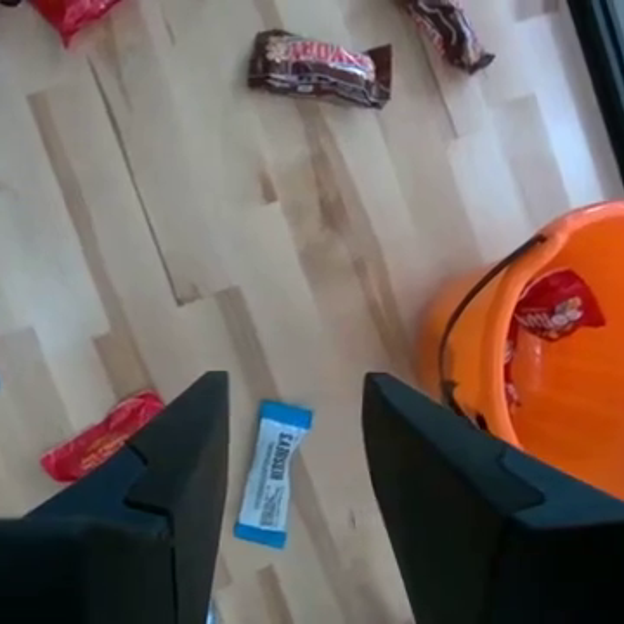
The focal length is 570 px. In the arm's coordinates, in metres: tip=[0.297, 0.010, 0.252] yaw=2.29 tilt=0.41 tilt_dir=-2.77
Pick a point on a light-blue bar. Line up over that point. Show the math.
Light-blue bar: pixel (269, 468)
Where the gripper would land: (213, 346)
Offset right in the picture: about 0.036 m
Offset up in the picture: about -0.078 m
Picture right, in the arm's axes = (cos(yaw), sin(yaw)) = (cos(2.29), sin(2.29)) = (-0.659, 0.752)
Picture up, in the arm's axes = (-sin(yaw), cos(yaw)) = (-0.752, -0.659)
Move = offset right * picture right + offset up * picture up = 0.036 * (-0.659, 0.752) + (-0.078) * (-0.752, -0.659) = (0.035, 0.078) m
Target = tip + move = (0.297, 0.010) + (0.035, 0.078) = (0.332, 0.088) m
Distance to move = sqrt(0.035^2 + 0.078^2) = 0.085 m
Lined up already (within 0.02 m)? 0.085 >= 0.02, so no
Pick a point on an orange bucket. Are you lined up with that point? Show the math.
Orange bucket: pixel (607, 363)
Where the gripper would land: (213, 346)
Offset right in the picture: about 0.259 m
Offset up in the picture: about -0.010 m
Picture right, in the arm's axes = (cos(yaw), sin(yaw)) = (cos(2.29), sin(2.29)) = (-0.659, 0.752)
Picture up, in the arm's axes = (-sin(yaw), cos(yaw)) = (-0.752, -0.659)
Move = offset right * picture right + offset up * picture up = 0.259 * (-0.659, 0.752) + (-0.010) * (-0.752, -0.659) = (-0.163, 0.201) m
Target = tip + move = (0.297, 0.010) + (-0.163, 0.201) = (0.134, 0.211) m
Distance to move = sqrt((-0.163)^2 + 0.201^2) = 0.259 m
Lined up (within 0.02 m)? 0.259 >= 0.02, so no
